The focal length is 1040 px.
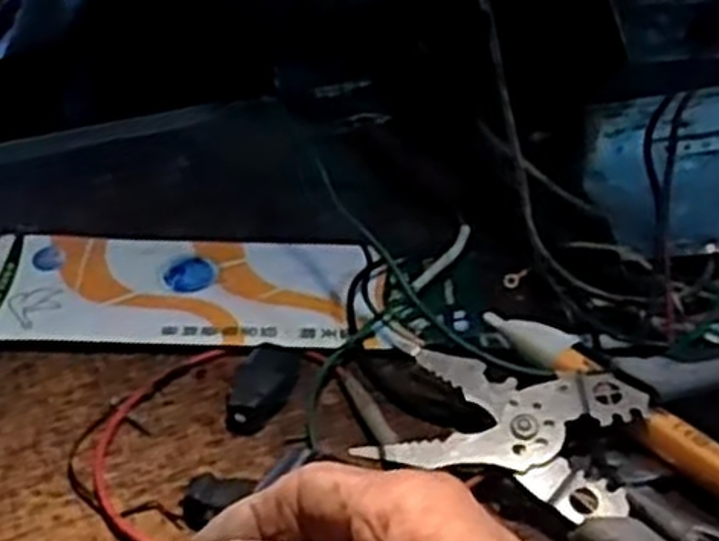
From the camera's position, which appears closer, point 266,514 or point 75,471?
point 266,514

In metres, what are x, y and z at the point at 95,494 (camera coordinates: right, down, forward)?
(-0.105, 0.089, 0.410)

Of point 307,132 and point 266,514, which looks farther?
point 307,132

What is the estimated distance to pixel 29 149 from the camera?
0.66 m

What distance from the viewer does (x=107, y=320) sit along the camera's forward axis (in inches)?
19.34

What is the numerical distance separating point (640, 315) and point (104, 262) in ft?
0.87

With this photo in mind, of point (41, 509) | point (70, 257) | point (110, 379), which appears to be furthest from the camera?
point (70, 257)

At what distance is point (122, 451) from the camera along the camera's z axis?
1.410 feet

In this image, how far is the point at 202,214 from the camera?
566mm

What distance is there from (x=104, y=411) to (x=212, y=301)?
3.27 inches

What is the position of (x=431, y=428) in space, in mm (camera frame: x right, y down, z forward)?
(30, 67, 442)

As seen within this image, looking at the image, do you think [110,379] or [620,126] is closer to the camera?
[110,379]

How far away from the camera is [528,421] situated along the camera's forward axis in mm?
415

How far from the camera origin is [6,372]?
468 millimetres

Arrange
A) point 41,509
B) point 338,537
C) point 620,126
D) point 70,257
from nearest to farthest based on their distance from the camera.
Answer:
1. point 338,537
2. point 41,509
3. point 70,257
4. point 620,126

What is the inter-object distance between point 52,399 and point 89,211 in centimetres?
14.6

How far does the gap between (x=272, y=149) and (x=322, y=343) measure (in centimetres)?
18.5

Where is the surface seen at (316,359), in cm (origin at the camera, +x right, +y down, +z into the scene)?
(-2.0, 4.1, 47.2)

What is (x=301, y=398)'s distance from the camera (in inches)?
18.05

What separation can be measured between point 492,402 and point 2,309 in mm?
242

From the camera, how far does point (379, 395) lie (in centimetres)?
46.3

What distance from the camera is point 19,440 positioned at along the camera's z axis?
43.5 cm

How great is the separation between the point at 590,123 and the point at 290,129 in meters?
0.18
